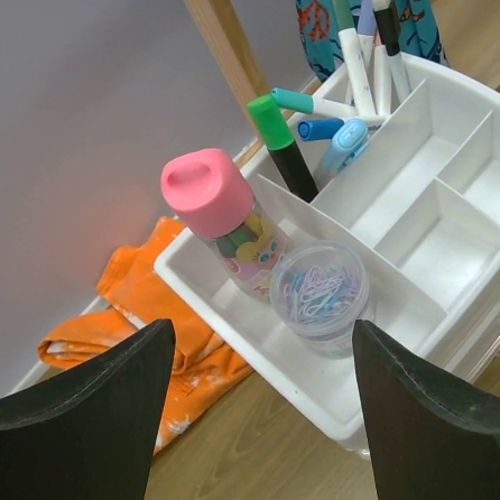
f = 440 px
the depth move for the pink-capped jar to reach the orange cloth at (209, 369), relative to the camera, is farther
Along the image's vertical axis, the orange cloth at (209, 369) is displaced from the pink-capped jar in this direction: down.
